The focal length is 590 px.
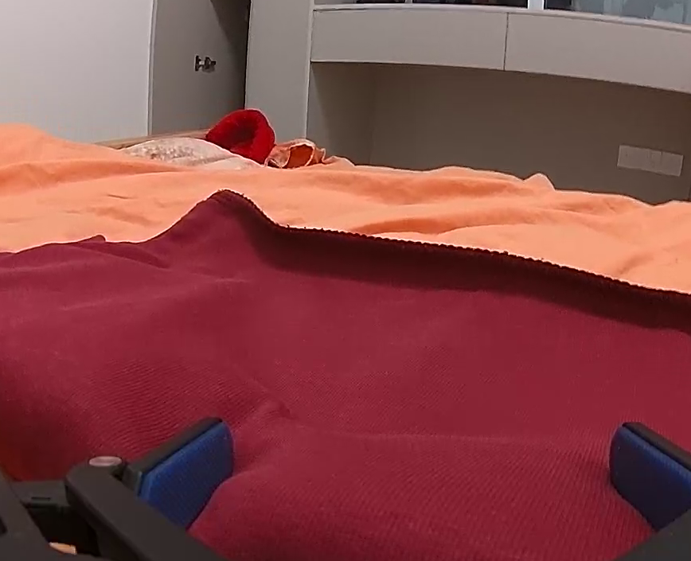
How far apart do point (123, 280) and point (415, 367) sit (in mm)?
143

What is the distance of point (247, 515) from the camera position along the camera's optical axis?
13.1 cm

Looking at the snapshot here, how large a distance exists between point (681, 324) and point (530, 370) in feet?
0.315

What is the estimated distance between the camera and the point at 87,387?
16.9 cm

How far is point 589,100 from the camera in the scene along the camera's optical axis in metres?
2.068

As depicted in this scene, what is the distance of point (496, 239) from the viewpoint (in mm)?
450

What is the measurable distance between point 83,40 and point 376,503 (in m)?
2.091

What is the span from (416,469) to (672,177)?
2250 millimetres

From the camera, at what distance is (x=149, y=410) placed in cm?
17.2

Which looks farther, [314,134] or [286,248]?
[314,134]

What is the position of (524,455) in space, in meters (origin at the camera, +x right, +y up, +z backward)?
(0.048, -0.048, -0.151)

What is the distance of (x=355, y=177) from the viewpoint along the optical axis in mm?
638

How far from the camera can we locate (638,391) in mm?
213

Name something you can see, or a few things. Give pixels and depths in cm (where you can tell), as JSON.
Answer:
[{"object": "window ledge", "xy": [511, 38]}, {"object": "garment", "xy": [415, 340], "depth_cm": 24.9}]

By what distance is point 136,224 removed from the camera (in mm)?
533

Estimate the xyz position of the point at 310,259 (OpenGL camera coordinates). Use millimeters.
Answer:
(-21, 12, -348)

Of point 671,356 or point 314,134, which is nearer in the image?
point 671,356

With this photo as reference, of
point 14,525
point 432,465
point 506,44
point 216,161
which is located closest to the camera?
point 14,525
